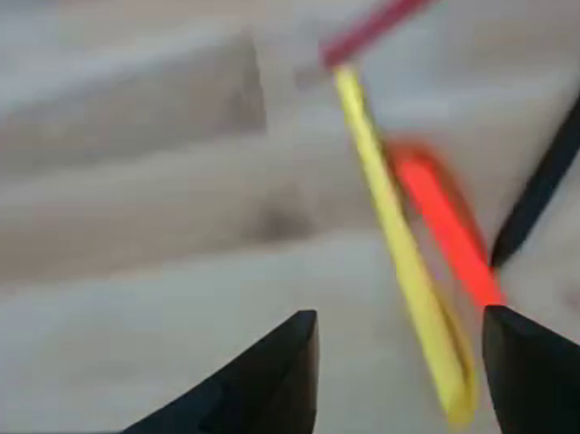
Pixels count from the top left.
Can you tell me whether the short red-orange marker near (445, 230) is more than 6 centimeters from the gripper's fingertips in a straight line? Yes or no? yes
From the gripper's fingertips, is the thin yellow stick near (402, 259) farther than 5 centimeters away in a straight line? Yes or no? yes
